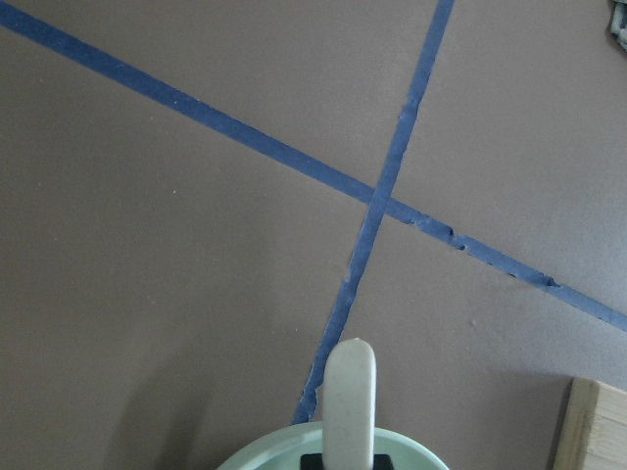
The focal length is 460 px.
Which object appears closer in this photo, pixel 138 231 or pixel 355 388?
pixel 355 388

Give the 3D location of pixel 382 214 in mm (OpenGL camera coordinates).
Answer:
(37, 12, -247)

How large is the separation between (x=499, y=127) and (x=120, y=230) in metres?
0.22

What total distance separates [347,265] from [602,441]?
7.50 inches

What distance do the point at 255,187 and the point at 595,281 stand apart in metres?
0.23

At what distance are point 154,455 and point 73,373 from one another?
50 millimetres

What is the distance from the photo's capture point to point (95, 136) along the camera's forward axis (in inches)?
7.86

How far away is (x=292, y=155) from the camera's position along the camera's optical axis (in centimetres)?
23.1

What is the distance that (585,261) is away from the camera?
0.30 m

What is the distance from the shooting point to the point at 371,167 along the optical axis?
0.807 ft

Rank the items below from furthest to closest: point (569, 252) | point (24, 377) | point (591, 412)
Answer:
point (569, 252) > point (591, 412) > point (24, 377)

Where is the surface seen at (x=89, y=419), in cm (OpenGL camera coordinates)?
(-9.5, -7.7, -19.2)

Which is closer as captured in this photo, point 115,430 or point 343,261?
point 115,430

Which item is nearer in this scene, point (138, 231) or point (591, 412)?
point (138, 231)

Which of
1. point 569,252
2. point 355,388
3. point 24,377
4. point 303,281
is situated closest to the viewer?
point 355,388

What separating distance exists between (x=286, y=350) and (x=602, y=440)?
20.1 centimetres

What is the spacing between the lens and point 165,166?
0.686 ft

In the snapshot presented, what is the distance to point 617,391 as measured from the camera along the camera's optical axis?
0.28 metres

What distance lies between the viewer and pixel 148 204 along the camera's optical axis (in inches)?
8.09

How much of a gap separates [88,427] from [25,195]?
0.10 meters

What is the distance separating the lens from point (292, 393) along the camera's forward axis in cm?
22.3

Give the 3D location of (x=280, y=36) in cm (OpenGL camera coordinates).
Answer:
(-1.7, 10.3, -23.3)

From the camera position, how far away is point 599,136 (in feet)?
1.01
